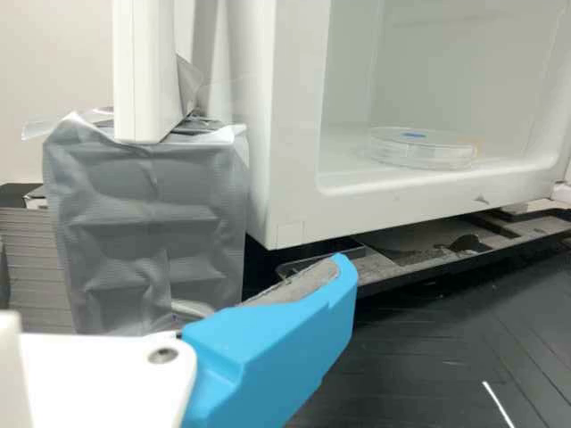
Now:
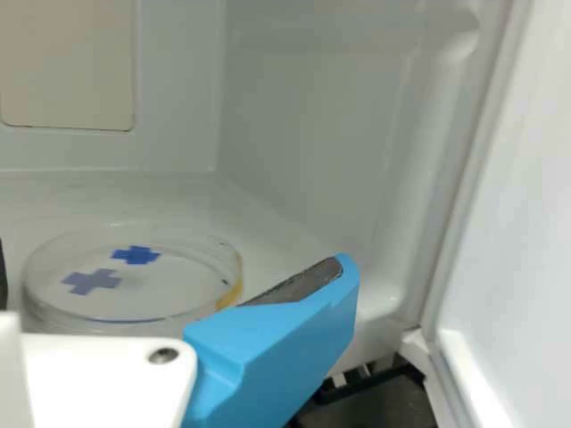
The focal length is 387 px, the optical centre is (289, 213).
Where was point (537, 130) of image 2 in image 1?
out of view
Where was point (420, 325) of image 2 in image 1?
[564, 180]
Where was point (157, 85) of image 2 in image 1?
[338, 57]
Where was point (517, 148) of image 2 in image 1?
out of view
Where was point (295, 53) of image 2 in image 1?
[458, 21]
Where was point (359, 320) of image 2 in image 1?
[534, 169]
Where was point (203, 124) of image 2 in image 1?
[364, 84]
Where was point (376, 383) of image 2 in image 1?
[538, 216]
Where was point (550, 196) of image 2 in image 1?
out of view
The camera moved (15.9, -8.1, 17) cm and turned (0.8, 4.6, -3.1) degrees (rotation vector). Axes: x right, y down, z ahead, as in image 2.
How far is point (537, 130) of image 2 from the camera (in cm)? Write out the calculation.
Same point in image 1: out of view, so can't triangulate
Depth ≈ 14.4 cm
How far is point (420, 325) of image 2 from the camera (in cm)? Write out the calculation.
Same point in image 1: (564, 180)
Lens distortion: small
With the camera's turn undone = (564, 180) rotated by (-0.8, -4.6, 3.1) degrees = (521, 200)
Shift in y = 200 − 325 = -125 px
Pixels from centre = 200 − 213 = -13 px
Depth = (focal length × move down − pixels from centre × move ahead) ÷ shift = (387 × (-8.1) − (-13) × 17) ÷ (-125) = (-3134.7 − (-221)) ÷ (-125) = -2913.7 ÷ (-125) = 23.3 cm
